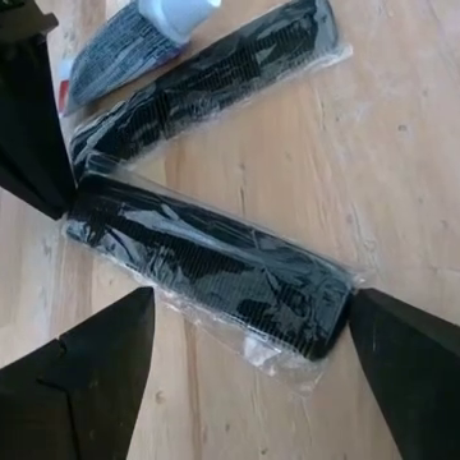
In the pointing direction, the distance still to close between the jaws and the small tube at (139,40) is 3.3in.
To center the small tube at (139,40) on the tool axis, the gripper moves 1.5in left and 2.7in up.
